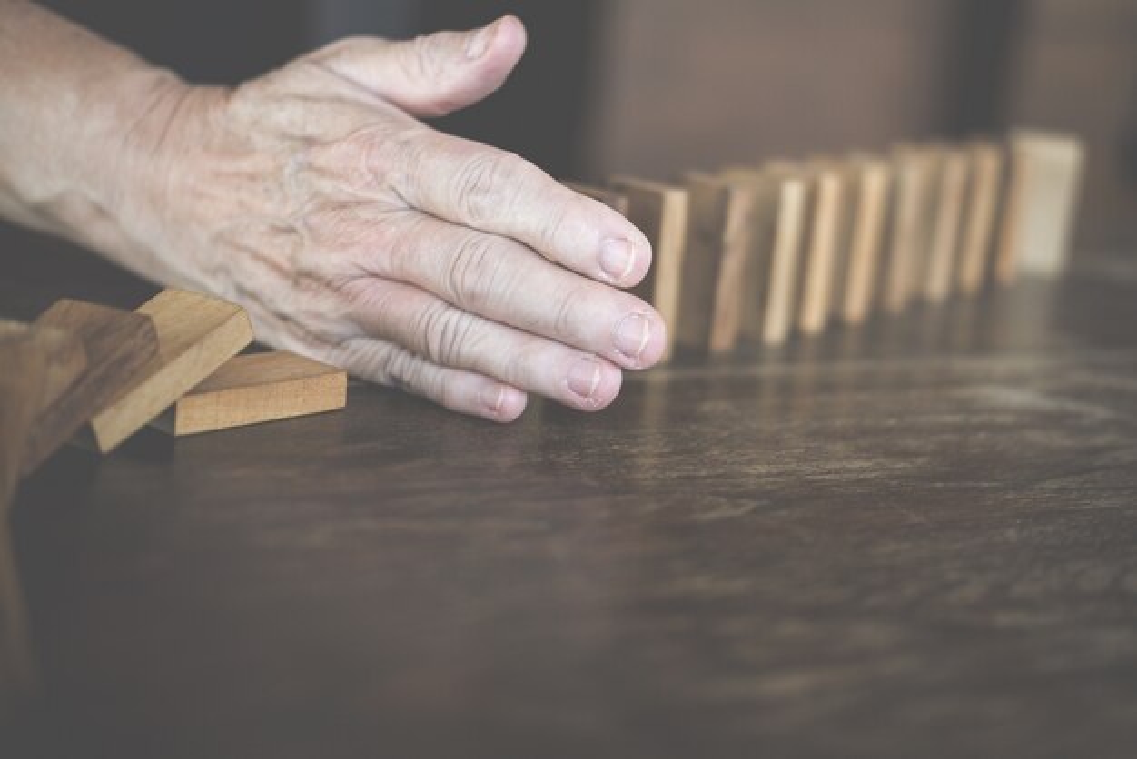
Question: Can you tell how far the wooden domino block near (257, 393) is from the camera?
Options: 0.559 m | 0.871 m
Answer: 0.559 m

